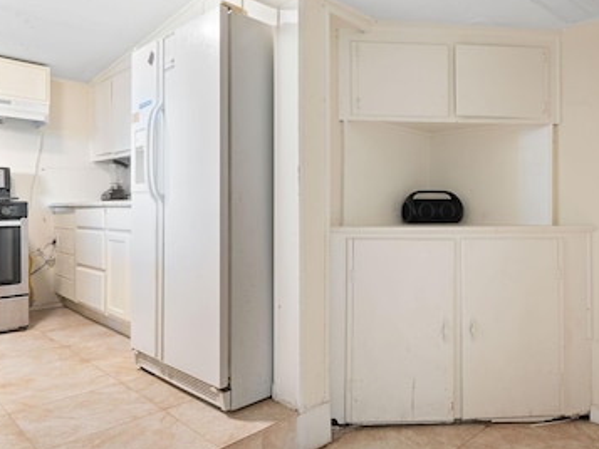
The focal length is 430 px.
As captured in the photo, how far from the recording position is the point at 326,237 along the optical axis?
2.00m

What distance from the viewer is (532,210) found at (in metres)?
2.27

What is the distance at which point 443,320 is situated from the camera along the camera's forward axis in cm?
208

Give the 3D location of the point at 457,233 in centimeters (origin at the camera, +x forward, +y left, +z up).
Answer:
(206, -80, -5)

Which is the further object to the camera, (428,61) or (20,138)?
(20,138)

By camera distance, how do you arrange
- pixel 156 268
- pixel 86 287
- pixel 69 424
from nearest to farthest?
1. pixel 69 424
2. pixel 156 268
3. pixel 86 287

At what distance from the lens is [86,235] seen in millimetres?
3477

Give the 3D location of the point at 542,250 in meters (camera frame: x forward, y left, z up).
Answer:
(2.03, -1.25, -0.13)

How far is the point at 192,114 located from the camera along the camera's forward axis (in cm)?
198

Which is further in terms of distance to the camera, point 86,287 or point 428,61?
point 86,287

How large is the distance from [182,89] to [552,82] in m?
1.91

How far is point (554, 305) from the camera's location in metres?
2.04

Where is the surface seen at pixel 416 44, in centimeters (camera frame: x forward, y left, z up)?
(218, -64, 96)

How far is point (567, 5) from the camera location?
71.5 inches

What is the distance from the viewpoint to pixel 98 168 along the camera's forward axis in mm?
4271

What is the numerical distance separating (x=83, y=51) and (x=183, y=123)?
73.4 inches

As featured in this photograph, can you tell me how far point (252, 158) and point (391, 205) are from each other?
951 mm

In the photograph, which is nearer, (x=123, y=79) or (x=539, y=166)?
(x=539, y=166)

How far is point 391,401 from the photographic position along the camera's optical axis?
2.10 m

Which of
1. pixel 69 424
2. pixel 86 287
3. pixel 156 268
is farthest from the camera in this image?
pixel 86 287

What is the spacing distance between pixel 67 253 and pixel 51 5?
1995 millimetres

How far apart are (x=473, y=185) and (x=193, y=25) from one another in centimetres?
179

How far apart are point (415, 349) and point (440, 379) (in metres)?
0.20
